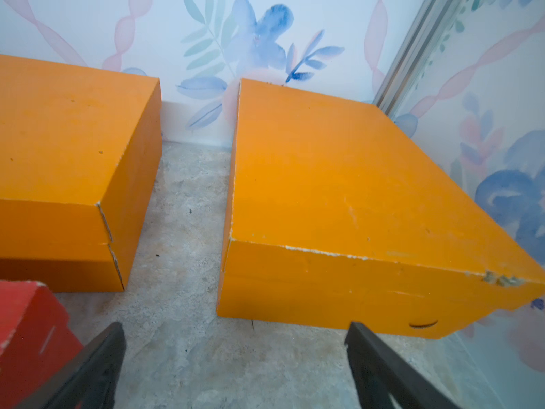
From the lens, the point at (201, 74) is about 15 in away.
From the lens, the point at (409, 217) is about 8 in away.
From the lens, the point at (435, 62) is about 15 in away.
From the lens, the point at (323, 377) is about 8 in away.
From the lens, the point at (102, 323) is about 7 in away.
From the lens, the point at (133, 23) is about 13 in away.
